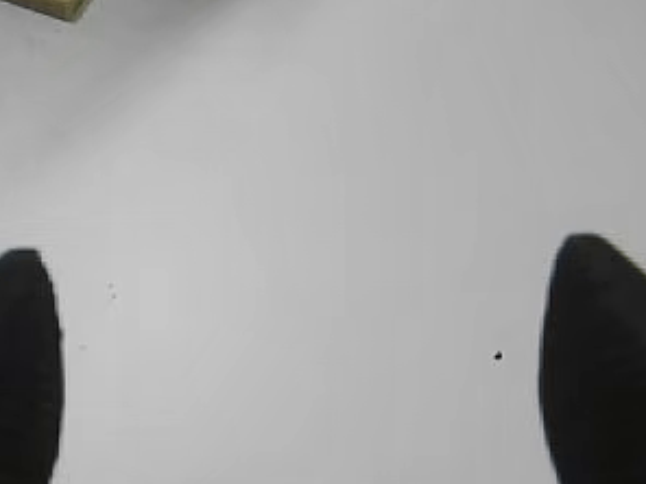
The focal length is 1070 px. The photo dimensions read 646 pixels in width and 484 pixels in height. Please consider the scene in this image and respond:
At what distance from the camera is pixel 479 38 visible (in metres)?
0.458

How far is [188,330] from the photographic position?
0.372m

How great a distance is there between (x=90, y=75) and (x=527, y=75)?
182 millimetres

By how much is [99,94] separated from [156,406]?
5.10 inches

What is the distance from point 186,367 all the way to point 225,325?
2.0 centimetres

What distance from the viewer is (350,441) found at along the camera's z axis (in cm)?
36.0

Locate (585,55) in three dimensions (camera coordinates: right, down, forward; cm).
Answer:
(11.5, -8.1, 46.1)

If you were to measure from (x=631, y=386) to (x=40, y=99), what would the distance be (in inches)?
13.76

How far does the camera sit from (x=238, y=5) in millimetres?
450

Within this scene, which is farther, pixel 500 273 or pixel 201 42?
pixel 201 42

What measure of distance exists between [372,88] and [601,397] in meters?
0.339

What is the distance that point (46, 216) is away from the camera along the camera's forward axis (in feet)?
1.268

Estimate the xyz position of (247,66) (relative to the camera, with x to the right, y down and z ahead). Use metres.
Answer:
(-0.031, -0.072, 0.433)

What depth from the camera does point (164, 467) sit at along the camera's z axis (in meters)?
0.349

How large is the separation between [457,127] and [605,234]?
7.1cm

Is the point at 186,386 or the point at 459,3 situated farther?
the point at 459,3

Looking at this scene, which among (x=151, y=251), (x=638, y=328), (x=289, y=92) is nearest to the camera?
(x=638, y=328)

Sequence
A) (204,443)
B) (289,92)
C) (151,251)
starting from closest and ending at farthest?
(204,443) → (151,251) → (289,92)

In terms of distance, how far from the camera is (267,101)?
16.76 inches

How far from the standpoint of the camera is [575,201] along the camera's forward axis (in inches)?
16.56

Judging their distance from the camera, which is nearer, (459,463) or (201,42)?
(459,463)

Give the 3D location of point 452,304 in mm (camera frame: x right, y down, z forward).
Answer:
(46, 22, 390)

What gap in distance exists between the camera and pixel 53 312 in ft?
0.391
